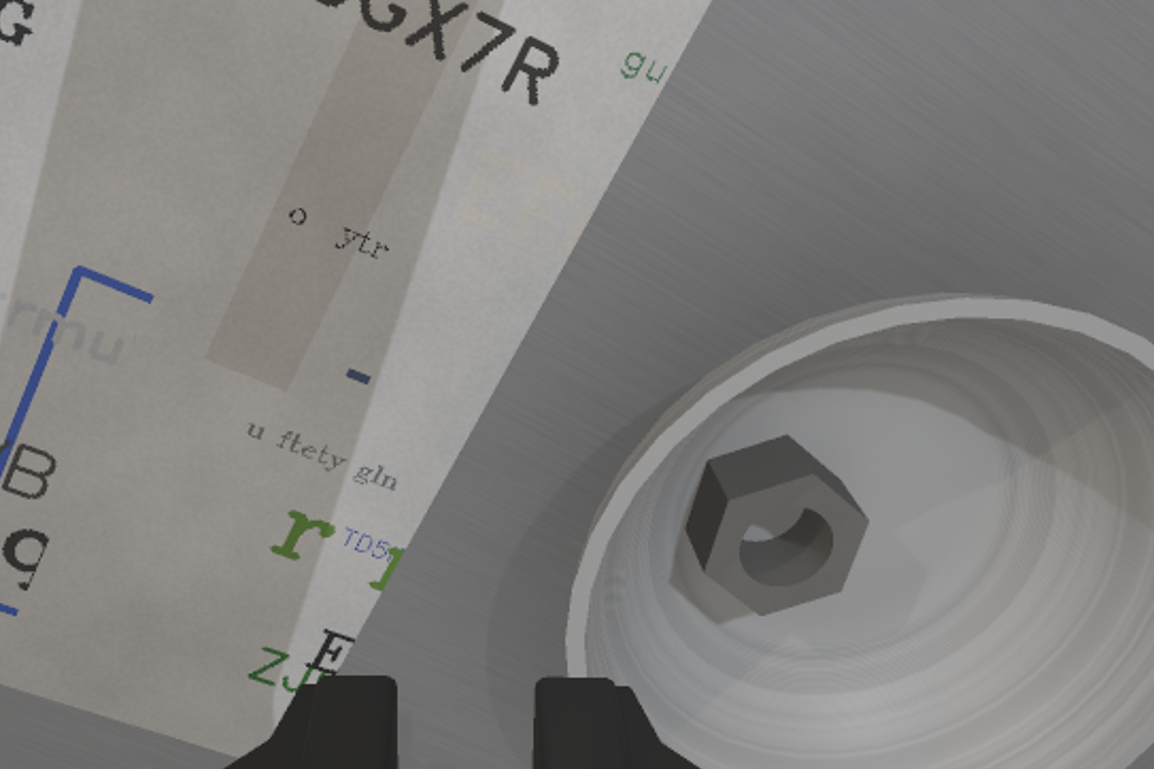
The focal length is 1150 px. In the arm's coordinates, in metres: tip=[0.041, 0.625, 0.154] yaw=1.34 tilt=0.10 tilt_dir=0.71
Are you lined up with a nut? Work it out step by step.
Nut: pixel (787, 555)
Spot straight below the gripper: (433, 408)
Offset right in the image: about 0.064 m
Offset up in the image: about -0.027 m
Image right, in the arm's axes = (cos(yaw), sin(yaw)) = (cos(1.34), sin(1.34)) = (0.229, 0.973)
Image up, in the arm's axes = (-sin(yaw), cos(yaw)) = (-0.973, 0.229)
Move = offset right * image right + offset up * image up = 0.064 * (0.229, 0.973) + (-0.027) * (-0.973, 0.229) = (0.041, 0.056) m
Target = tip + move = (0.041, 0.625) + (0.041, 0.056) = (0.082, 0.681) m
Distance to move = sqrt(0.041^2 + 0.056^2) = 0.069 m
Lined up (within 0.02 m)? 0.069 >= 0.02, so no
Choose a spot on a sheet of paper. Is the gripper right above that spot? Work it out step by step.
Sheet of paper: pixel (205, 188)
Spot straight below the gripper: (433, 408)
Offset right in the image: about -0.036 m
Offset up in the image: about 0.041 m
Image right, in the arm's axes = (cos(yaw), sin(yaw)) = (cos(1.34), sin(1.34)) = (0.229, 0.973)
Image up, in the arm's axes = (-sin(yaw), cos(yaw)) = (-0.973, 0.229)
Move = offset right * image right + offset up * image up = -0.036 * (0.229, 0.973) + 0.041 * (-0.973, 0.229) = (-0.048, -0.026) m
Target = tip + move = (0.041, 0.625) + (-0.048, -0.026) = (-0.007, 0.599) m
Distance to move = sqrt((-0.048)^2 + (-0.026)^2) = 0.055 m
Lined up (within 0.02 m)? 0.055 >= 0.02, so no
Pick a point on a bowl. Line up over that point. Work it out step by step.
Bowl: pixel (946, 583)
Spot straight below the gripper: (433, 408)
Offset right in the image: about 0.099 m
Offset up in the image: about -0.039 m
Image right, in the arm's axes = (cos(yaw), sin(yaw)) = (cos(1.34), sin(1.34)) = (0.229, 0.973)
Image up, in the arm's axes = (-sin(yaw), cos(yaw)) = (-0.973, 0.229)
Move = offset right * image right + offset up * image up = 0.099 * (0.229, 0.973) + (-0.039) * (-0.973, 0.229) = (0.061, 0.087) m
Target = tip + move = (0.041, 0.625) + (0.061, 0.087) = (0.102, 0.712) m
Distance to move = sqrt(0.061^2 + 0.087^2) = 0.106 m
Lined up before the move (within 0.02 m)? 0.106 >= 0.02, so no
